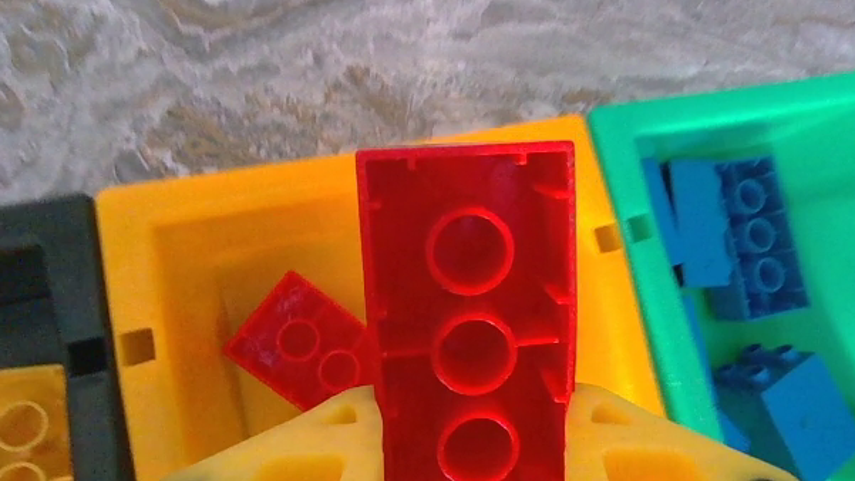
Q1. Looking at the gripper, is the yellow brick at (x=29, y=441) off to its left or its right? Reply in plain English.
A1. Hmm, left.

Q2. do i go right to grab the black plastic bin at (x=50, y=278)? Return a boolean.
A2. false

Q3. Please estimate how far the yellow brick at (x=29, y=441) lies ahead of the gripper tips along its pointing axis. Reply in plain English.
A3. Roughly 3.9 centimetres.

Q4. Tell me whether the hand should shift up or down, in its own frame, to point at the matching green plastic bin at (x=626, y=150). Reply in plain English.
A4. In the gripper's own frame, pointing straight at the matching green plastic bin at (x=626, y=150) requires the gripper to move up.

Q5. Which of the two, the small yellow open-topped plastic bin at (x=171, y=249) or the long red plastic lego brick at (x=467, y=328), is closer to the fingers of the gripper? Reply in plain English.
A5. My pick is the long red plastic lego brick.

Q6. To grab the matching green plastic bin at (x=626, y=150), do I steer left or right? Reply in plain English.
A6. It's right for the matching green plastic bin at (x=626, y=150).

